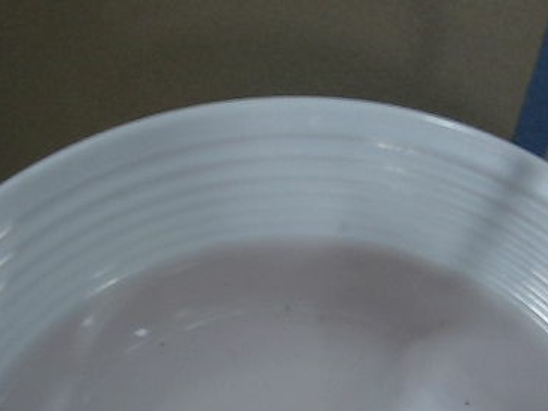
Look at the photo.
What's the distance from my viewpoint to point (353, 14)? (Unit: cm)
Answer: 17.6 centimetres
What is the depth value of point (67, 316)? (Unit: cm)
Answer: 14.6 centimetres
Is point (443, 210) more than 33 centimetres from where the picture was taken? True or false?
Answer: false
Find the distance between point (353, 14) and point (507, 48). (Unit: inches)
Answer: 1.6 inches
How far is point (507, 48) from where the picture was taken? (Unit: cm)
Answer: 18.0 centimetres
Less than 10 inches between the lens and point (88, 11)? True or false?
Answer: true
